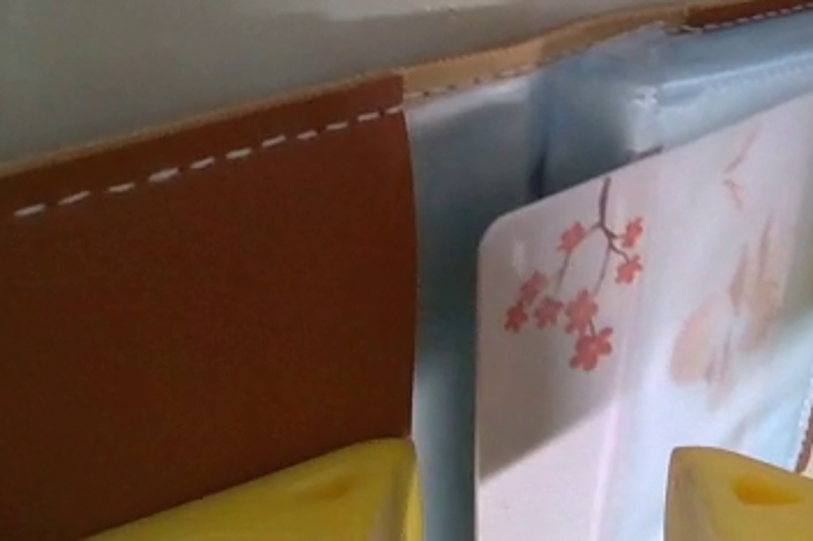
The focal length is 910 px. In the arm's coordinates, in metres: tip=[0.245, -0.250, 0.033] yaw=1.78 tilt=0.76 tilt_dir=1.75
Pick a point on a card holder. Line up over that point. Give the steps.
Card holder: pixel (116, 311)
Spot straight below the gripper: (517, 464)
Offset right in the image ≈ -0.032 m
Offset up in the image ≈ 0.031 m
Image right, in the arm's axes = (cos(yaw), sin(yaw)) = (cos(1.78), sin(1.78)) = (-0.208, 0.978)
Image up, in the arm's axes = (-sin(yaw), cos(yaw)) = (-0.978, -0.208)
Move = offset right × image right + offset up × image up = -0.032 × (-0.208, 0.978) + 0.031 × (-0.978, -0.208) = (-0.024, -0.038) m
Target = tip + move = (0.245, -0.250) + (-0.024, -0.038) = (0.221, -0.288) m
Length of the move = √((-0.024)² + (-0.038)²) = 0.045 m
Lined up before moving (within 0.02 m)? 0.045 ≥ 0.02, so no
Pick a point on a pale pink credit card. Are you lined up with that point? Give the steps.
Pale pink credit card: pixel (622, 357)
Spot straight below the gripper: (517, 464)
Offset right in the image ≈ 0.016 m
Offset up in the image ≈ 0.006 m
Image right, in the arm's axes = (cos(yaw), sin(yaw)) = (cos(1.78), sin(1.78)) = (-0.208, 0.978)
Image up, in the arm's axes = (-sin(yaw), cos(yaw)) = (-0.978, -0.208)
Move = offset right × image right + offset up × image up = 0.016 × (-0.208, 0.978) + 0.006 × (-0.978, -0.208) = (-0.009, 0.014) m
Target = tip + move = (0.245, -0.250) + (-0.009, 0.014) = (0.236, -0.236) m
Length of the move = √((-0.009)² + 0.014²) = 0.017 m
Lined up (within 0.02 m)? 0.017 < 0.02, so yes
